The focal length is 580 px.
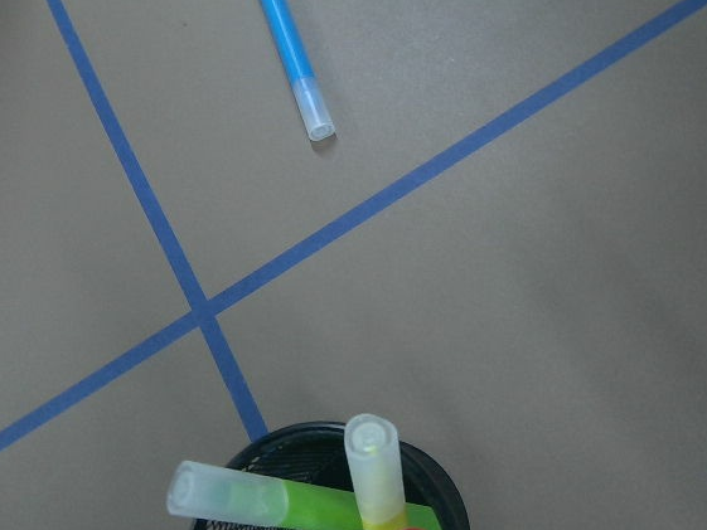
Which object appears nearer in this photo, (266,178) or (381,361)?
(381,361)

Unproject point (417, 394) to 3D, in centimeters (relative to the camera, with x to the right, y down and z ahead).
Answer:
(3.1, 6.2, 28.2)

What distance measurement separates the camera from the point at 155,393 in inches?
12.38

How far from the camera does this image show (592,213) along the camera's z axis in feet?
0.943

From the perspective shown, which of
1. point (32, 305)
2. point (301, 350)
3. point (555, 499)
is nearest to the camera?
point (555, 499)

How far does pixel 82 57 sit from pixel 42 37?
0.144ft

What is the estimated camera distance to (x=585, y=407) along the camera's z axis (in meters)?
0.263

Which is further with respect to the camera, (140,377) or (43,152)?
(43,152)

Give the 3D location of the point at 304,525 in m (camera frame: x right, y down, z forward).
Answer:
(-0.016, 0.088, 0.198)

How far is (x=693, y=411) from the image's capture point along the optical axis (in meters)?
0.252

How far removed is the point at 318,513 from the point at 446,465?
0.292 ft

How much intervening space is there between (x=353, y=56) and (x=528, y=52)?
3.99 inches

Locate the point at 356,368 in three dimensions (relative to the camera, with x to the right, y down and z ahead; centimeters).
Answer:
(0.1, 5.2, 29.3)

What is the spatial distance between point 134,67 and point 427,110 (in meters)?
0.201

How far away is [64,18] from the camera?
1.365 ft

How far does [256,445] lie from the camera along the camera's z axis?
195 mm

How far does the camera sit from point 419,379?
284mm

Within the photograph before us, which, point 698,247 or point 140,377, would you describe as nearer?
point 698,247

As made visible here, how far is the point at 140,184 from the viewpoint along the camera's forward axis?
35.7cm

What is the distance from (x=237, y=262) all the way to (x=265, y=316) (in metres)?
0.036

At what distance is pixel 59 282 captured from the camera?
350 mm

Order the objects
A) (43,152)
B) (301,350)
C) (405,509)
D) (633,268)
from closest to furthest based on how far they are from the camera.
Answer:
(405,509) < (633,268) < (301,350) < (43,152)

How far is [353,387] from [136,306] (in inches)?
5.30
